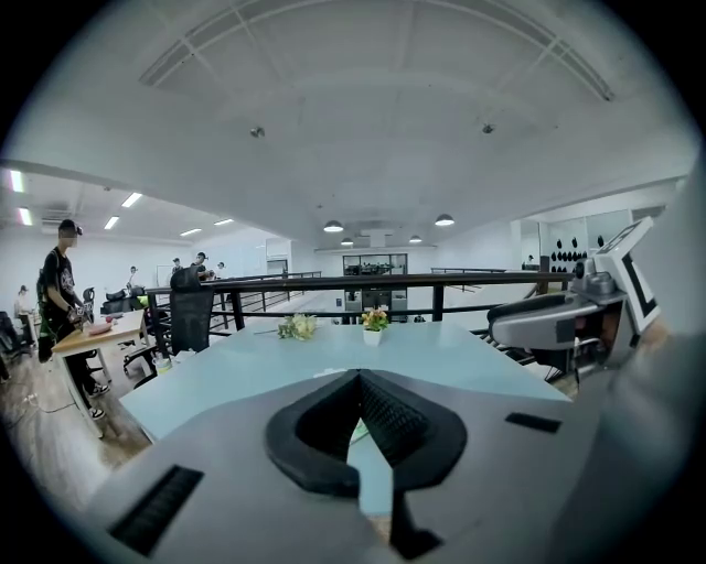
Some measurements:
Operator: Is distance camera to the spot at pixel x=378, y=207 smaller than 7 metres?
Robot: yes
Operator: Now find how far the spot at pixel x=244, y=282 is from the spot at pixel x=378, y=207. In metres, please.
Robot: 4.90 metres
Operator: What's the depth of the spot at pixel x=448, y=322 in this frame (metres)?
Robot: 0.85 metres
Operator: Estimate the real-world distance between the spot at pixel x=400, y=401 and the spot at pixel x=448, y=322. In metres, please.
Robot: 0.94 metres
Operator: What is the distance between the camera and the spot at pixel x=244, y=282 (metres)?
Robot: 1.04 metres
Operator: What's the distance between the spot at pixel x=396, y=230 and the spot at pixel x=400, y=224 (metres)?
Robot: 0.30 metres
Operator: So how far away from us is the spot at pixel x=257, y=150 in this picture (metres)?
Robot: 2.24 metres
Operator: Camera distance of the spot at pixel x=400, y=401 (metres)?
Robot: 0.06 metres
